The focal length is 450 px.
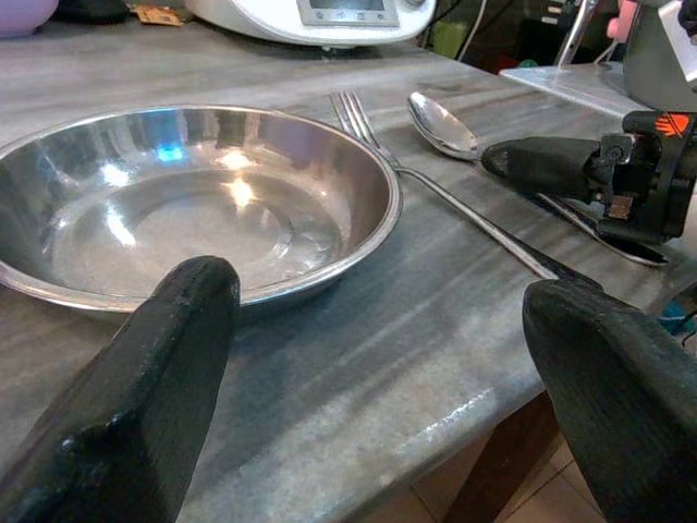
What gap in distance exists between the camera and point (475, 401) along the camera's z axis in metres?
0.151

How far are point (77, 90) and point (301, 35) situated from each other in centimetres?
22.3

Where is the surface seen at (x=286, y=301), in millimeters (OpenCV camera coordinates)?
(-22, 12, 144)

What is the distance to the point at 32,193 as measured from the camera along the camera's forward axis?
174 millimetres

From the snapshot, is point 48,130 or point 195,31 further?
point 195,31

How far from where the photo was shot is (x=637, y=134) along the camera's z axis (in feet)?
0.675

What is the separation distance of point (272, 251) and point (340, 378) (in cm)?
7.2

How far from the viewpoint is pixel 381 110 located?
36.7 centimetres

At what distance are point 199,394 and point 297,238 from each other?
5.21 inches

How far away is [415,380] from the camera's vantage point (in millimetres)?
153

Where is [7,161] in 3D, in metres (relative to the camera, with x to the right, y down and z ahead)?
(-0.135, -0.040, 0.170)

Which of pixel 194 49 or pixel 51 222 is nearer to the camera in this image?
pixel 51 222

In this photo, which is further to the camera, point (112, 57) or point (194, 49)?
point (194, 49)

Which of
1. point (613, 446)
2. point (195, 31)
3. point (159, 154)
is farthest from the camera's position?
point (195, 31)

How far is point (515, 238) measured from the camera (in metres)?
0.229

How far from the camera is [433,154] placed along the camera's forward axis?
308mm

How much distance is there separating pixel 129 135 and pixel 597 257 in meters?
0.243

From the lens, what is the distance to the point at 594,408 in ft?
0.246

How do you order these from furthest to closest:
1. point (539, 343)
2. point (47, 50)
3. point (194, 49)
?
1. point (194, 49)
2. point (47, 50)
3. point (539, 343)

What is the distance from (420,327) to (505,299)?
0.151 ft

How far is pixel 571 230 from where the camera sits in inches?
9.61

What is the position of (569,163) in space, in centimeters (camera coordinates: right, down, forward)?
(11.3, -5.3, 23.1)

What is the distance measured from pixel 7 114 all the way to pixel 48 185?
0.152 m
